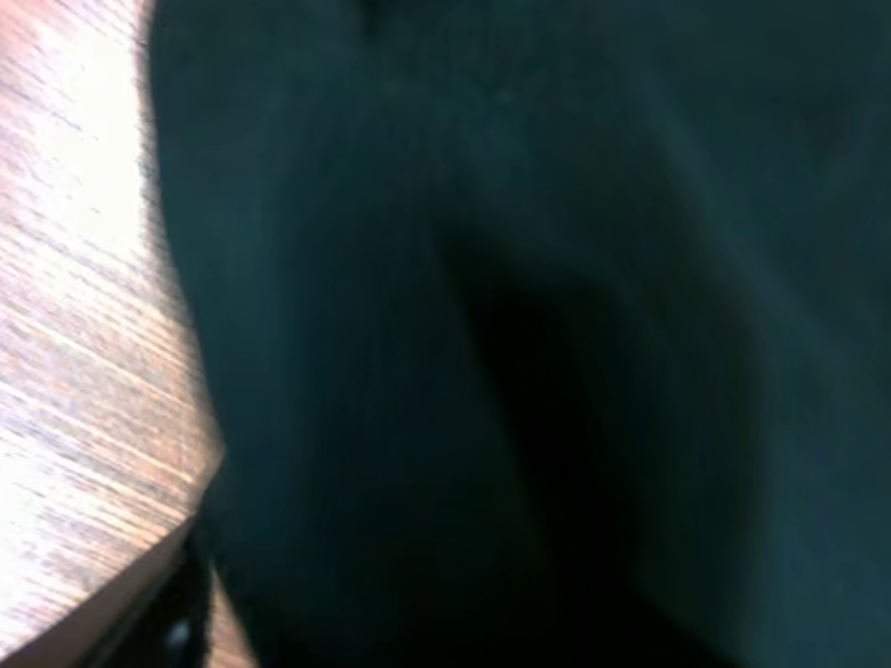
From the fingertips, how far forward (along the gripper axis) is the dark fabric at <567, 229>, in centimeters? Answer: 8.0 centimetres
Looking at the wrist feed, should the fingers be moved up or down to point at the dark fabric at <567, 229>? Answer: up
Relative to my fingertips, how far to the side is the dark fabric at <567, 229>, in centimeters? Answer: right: 5.0 centimetres
